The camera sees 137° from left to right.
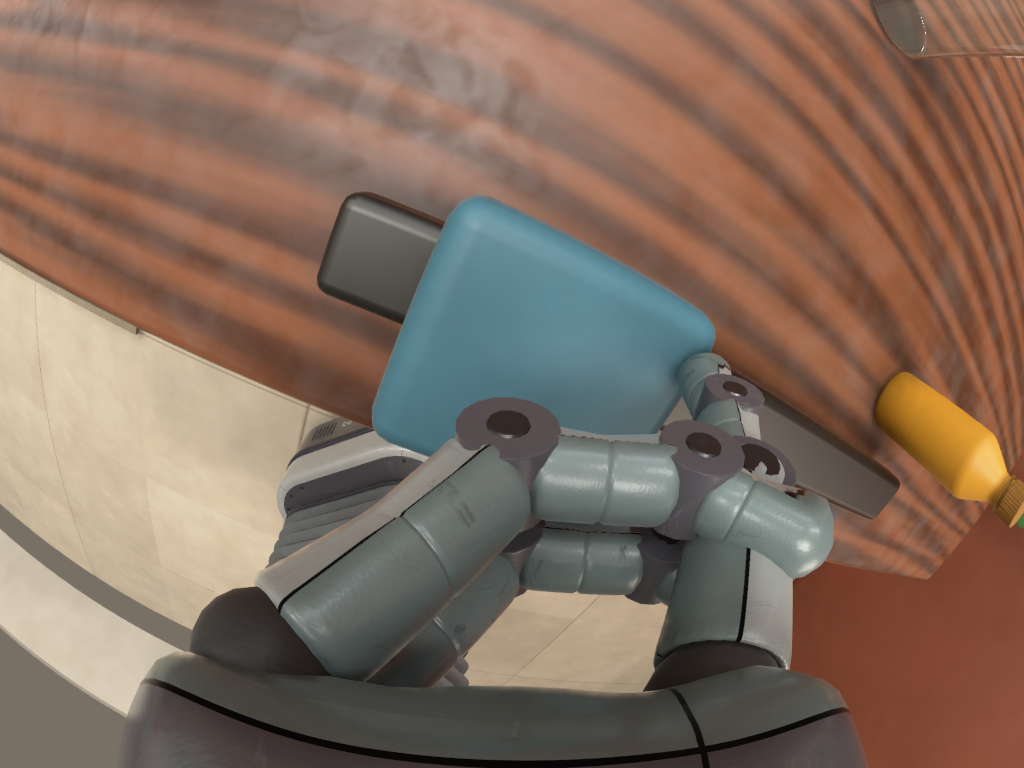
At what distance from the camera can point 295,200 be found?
0.642 ft

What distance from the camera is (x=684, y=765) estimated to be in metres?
0.022

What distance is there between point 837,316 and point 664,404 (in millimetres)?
221

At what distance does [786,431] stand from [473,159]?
0.243m

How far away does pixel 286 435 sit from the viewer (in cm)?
110.9

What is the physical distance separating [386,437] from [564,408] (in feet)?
0.200

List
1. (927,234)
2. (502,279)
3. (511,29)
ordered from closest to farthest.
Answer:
(502,279) < (511,29) < (927,234)

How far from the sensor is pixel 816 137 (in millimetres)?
191

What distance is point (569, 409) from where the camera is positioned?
0.140m

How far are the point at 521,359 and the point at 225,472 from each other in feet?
4.645

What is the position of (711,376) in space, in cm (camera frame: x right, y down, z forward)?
(5.7, -0.2, 11.4)

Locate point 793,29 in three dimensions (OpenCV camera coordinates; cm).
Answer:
(17.3, -21.8, 15.8)

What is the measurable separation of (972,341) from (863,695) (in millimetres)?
1855

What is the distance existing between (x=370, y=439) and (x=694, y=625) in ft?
2.960

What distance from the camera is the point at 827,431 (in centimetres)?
24.3

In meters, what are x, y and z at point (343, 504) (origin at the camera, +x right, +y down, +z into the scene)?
(-0.367, 0.263, 0.862)

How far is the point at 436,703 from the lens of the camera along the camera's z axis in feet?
0.102

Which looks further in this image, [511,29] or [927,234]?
[927,234]

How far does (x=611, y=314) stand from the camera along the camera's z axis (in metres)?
0.126

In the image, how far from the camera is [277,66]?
0.160 m

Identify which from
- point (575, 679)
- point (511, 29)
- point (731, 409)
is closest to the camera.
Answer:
point (731, 409)

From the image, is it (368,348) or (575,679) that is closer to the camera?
(368,348)
